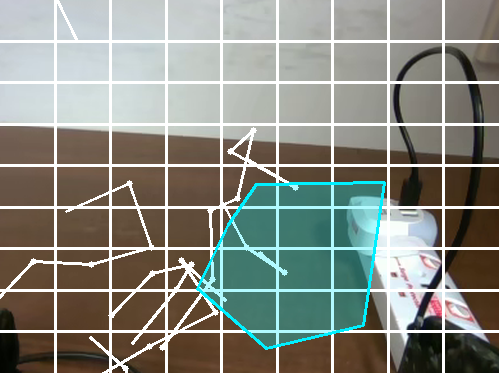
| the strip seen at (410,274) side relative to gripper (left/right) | Right |
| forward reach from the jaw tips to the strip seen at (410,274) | 21 cm |
